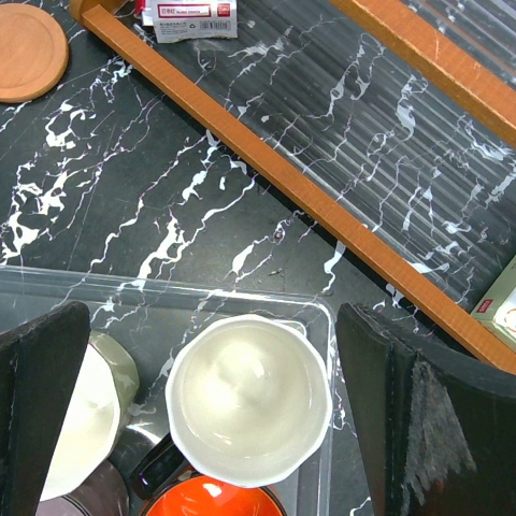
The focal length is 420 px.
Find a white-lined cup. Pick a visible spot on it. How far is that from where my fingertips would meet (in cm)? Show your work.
Where the fingertips would meet: at (212, 309), depth ≈ 14.9 cm
White-lined cup: at (249, 389), depth ≈ 23.1 cm
Forward = object depth - fingertip depth = 23.1 - 14.9 = 8.2 cm
Right of the fingertips ≈ 1.6 cm
Down from the fingertips ≈ 5.3 cm
Straight-line distance = √(forward² + right² + down²) = √(8.2² + 1.6² + 5.3²) = 9.9 cm
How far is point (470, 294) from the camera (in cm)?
33.9
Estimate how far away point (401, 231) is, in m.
0.345
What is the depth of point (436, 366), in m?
0.086
